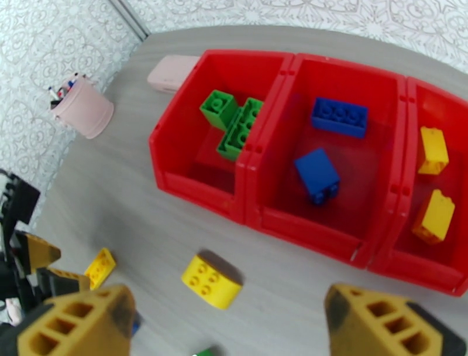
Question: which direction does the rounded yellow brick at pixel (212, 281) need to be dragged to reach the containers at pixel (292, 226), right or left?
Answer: right

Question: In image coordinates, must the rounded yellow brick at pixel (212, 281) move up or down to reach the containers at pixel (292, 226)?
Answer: up

